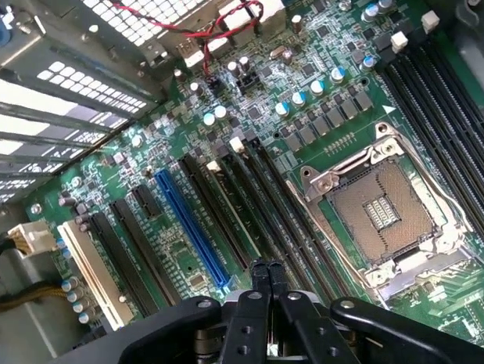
The open CPU socket at <385, 209> is at a depth of 20.0 centimeters.
The motherboard at <252, 120> sits 21.3 centimeters from the camera.
The point at <332, 273> lies at roughly 20.2 centimeters from the camera.
The camera depth at the point at <291, 325> is 9.2 centimeters.
distance from the point at <103, 178> to the motherboard at <252, 120> is roughly 12.1 centimeters
The direct distance between the point at <409, 156> and the open CPU socket at <385, 209> works out to 3.7 centimeters.
Measured in 3D, the distance from the point at <333, 260> to the point at <291, 325> is 12.4 centimeters.
